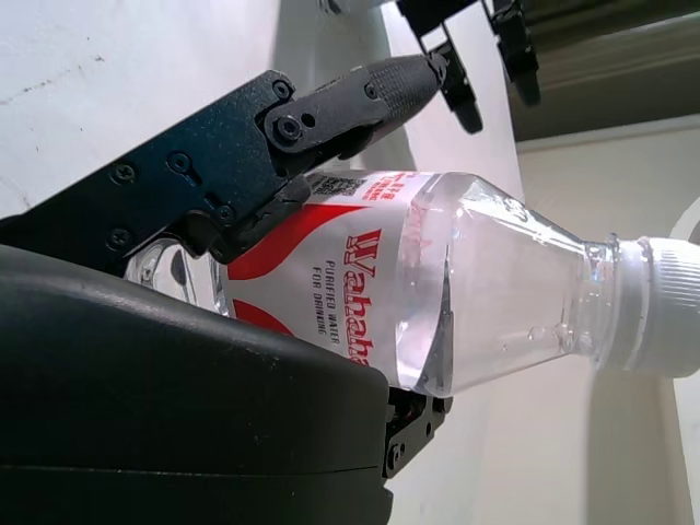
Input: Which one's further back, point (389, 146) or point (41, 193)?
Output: Point (389, 146) is farther.
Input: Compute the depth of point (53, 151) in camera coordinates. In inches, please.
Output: Maybe 5.6 inches.
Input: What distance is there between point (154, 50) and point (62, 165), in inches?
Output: 2.6 inches
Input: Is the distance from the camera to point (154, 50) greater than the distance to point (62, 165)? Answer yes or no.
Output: yes
